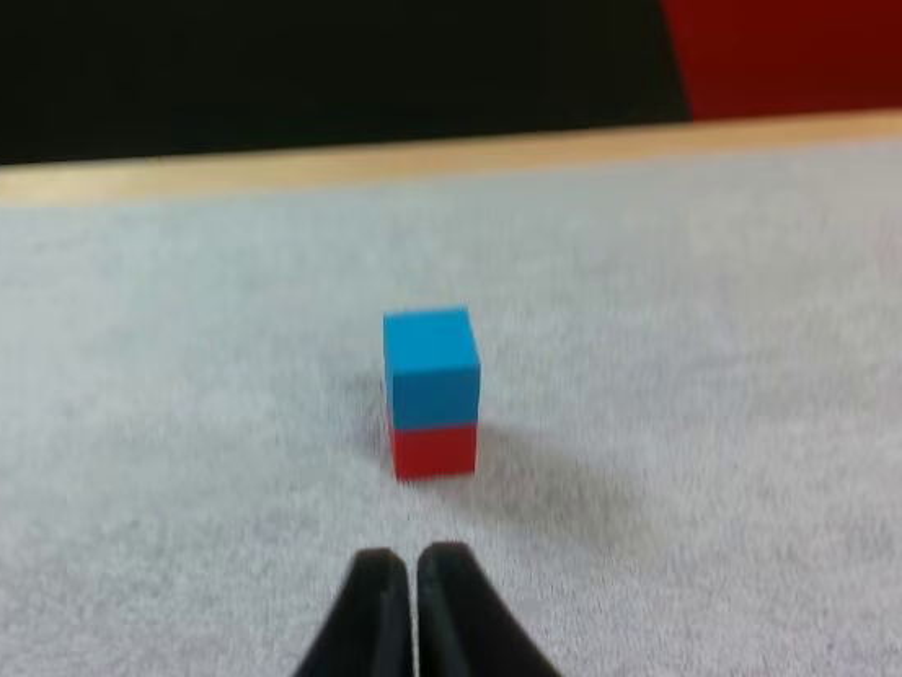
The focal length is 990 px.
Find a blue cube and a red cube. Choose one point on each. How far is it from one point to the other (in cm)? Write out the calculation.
Blue cube: at (429, 366), depth ≈ 42.2 cm
Red cube: at (433, 449), depth ≈ 45.7 cm
Difference across the image ≈ 4.1 cm
Depth difference = 45.7 − 42.2 = 3.5 cm
Total distance = √(difference across the image² + depth difference²) = √(4.1² + 3.5²) = 5.4 cm
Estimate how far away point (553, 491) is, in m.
0.462
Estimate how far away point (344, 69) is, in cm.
86.3
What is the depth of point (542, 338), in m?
0.535
